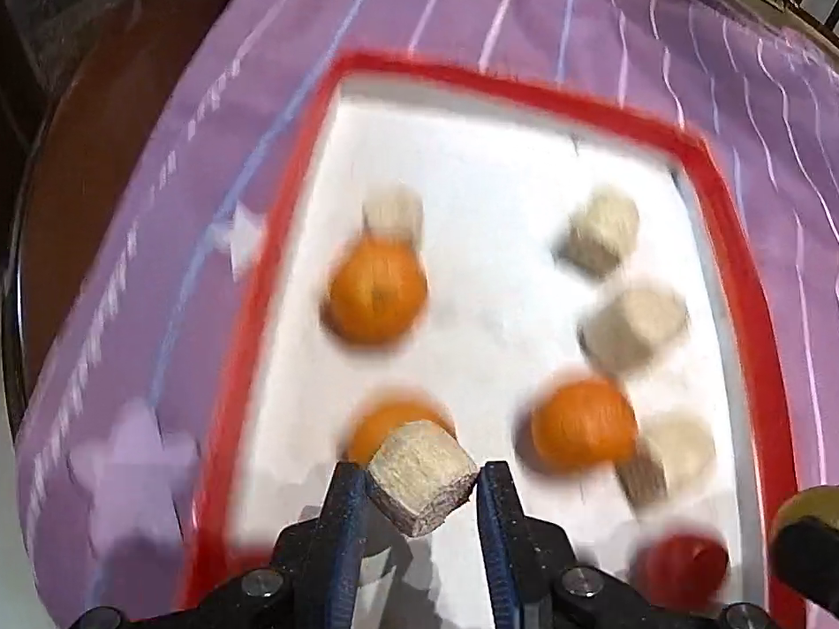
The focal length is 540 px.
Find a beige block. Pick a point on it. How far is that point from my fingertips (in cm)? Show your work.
Where the fingertips would meet: pixel (420, 477), depth ≈ 13.1 cm
Beige block: pixel (422, 476), depth ≈ 11.1 cm
Ahead = object depth - fingertip depth = 11.1 - 13.1 = -2.0 cm
Right of the fingertips ≈ 0.0 cm
Down from the fingertips ≈ -0.5 cm
Total distance = √(ahead² + right² + down²) = √((-2.0)² + 0.0² + (-0.5)²) = 2.1 cm
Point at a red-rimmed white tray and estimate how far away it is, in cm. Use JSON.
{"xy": [517, 81], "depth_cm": 24.7}
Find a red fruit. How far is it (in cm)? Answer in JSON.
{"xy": [682, 564], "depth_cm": 15.1}
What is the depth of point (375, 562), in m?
0.162
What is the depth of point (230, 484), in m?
0.154
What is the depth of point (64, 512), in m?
0.169
